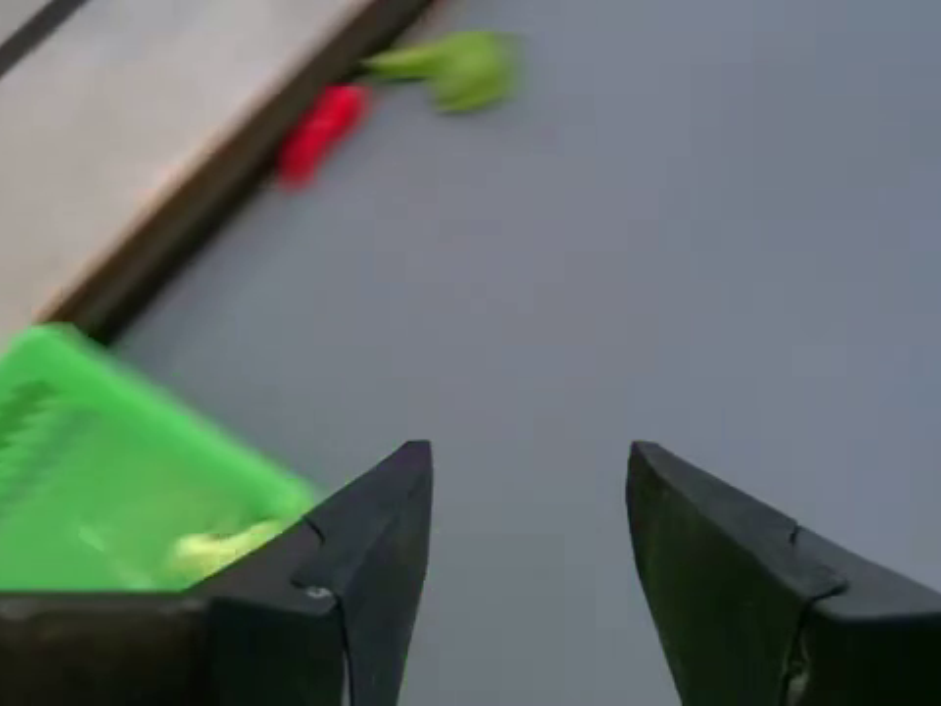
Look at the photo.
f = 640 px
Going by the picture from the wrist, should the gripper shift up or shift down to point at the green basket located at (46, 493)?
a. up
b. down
b.
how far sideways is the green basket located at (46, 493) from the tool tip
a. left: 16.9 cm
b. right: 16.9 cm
a.
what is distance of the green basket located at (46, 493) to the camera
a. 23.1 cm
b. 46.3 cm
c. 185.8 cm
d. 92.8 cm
a.
